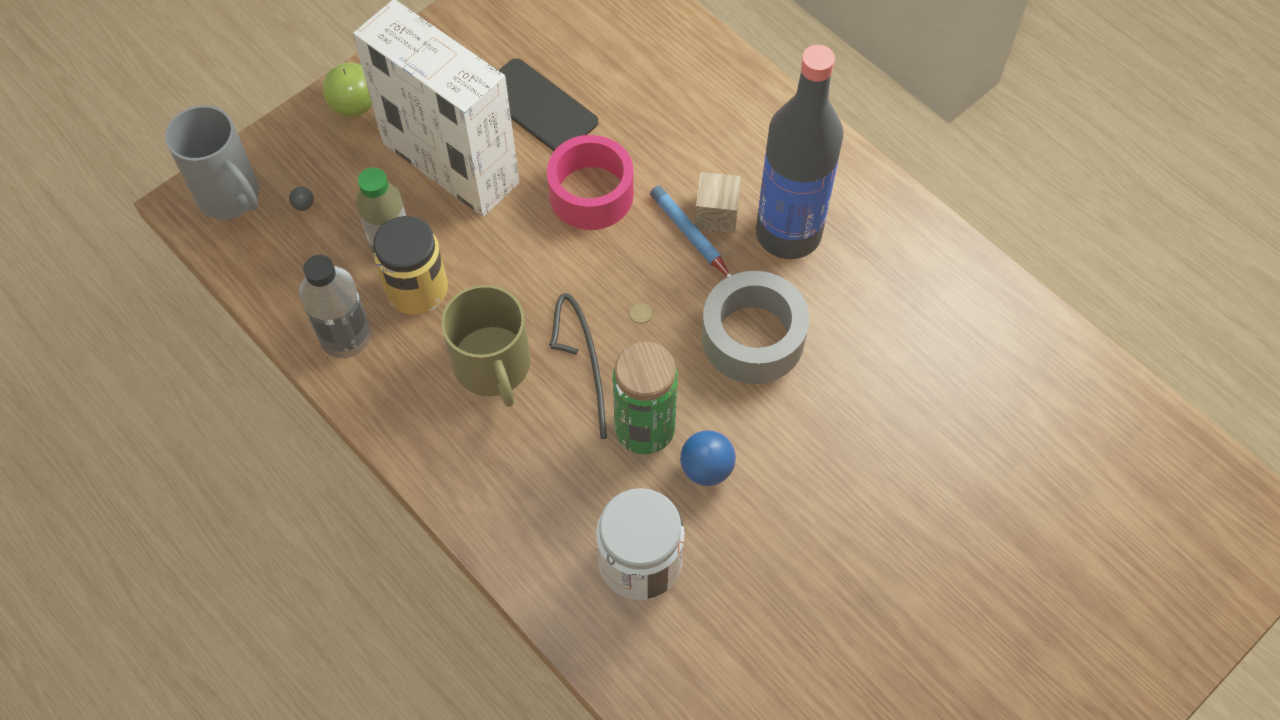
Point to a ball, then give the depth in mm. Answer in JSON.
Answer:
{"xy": [301, 198], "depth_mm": 1580}

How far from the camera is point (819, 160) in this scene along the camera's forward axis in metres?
1.407

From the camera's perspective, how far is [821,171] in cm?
142.7

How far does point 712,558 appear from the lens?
4.621ft

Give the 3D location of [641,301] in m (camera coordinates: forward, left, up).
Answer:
(1.546, -0.002, 0.065)

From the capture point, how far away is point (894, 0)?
2542mm

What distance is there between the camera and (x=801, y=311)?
4.872ft

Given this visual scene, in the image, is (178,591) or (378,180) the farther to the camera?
(178,591)

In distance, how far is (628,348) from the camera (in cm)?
135.9

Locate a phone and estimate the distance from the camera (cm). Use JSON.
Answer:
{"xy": [544, 106], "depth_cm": 166.0}

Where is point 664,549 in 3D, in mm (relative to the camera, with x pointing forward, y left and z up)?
(1307, -23, -177)

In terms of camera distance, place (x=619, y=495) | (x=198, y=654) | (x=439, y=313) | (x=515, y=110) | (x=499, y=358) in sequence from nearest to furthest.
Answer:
1. (x=619, y=495)
2. (x=499, y=358)
3. (x=439, y=313)
4. (x=515, y=110)
5. (x=198, y=654)

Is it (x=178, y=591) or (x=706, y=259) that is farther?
(x=178, y=591)

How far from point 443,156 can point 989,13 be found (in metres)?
1.233

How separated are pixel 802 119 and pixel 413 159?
1.586 ft

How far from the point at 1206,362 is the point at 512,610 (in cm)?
153.3

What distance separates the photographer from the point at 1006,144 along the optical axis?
8.635ft

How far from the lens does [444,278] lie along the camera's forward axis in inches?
60.02

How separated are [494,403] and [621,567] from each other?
0.266 m
